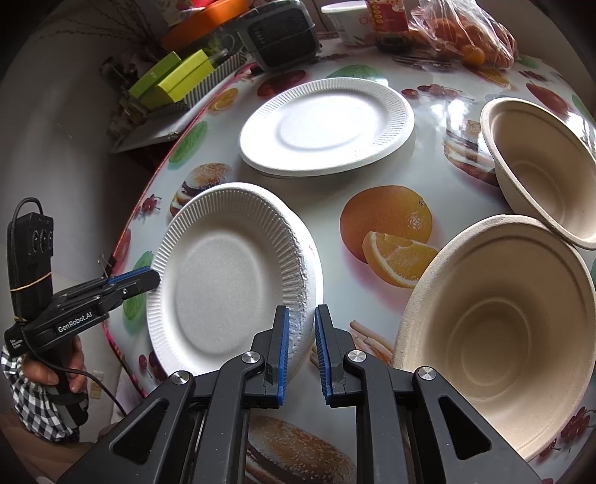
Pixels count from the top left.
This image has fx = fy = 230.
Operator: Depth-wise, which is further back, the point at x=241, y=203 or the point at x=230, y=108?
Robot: point at x=230, y=108
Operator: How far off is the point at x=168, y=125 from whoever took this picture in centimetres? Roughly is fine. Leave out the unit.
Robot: 43
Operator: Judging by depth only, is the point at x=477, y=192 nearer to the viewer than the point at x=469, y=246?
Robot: no
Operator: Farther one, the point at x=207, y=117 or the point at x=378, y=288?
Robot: point at x=207, y=117
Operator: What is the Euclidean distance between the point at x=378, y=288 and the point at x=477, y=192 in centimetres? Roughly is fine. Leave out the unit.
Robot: 11
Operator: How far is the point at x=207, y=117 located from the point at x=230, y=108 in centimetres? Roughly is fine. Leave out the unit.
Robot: 5
